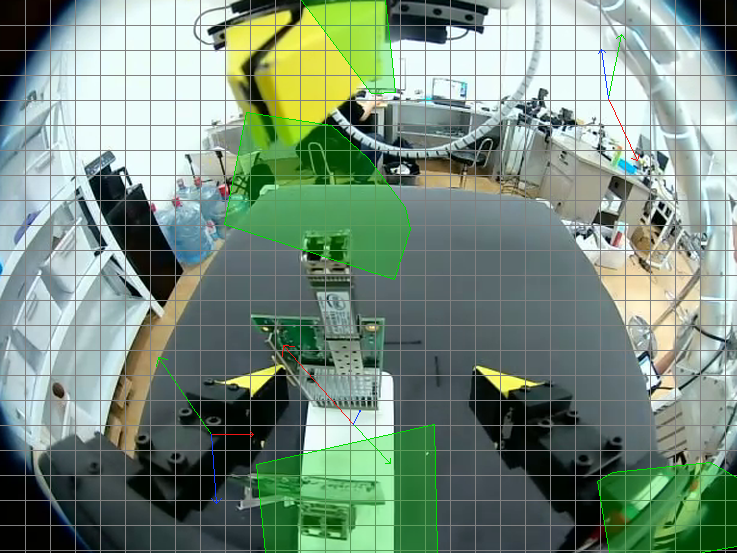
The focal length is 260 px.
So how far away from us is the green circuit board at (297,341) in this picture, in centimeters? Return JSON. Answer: {"value_cm": 12.7}
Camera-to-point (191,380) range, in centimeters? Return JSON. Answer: {"value_cm": 22.7}
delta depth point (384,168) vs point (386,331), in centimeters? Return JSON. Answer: {"value_cm": 160.4}
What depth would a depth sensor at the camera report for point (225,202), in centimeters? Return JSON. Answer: {"value_cm": 131.0}
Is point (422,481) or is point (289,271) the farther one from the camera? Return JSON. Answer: {"value": "point (289,271)"}
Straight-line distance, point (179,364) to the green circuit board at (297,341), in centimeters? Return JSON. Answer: {"value_cm": 24.3}
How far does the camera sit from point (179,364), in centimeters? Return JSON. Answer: {"value_cm": 24.0}
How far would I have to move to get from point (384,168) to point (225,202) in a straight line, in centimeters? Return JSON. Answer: {"value_cm": 121.4}
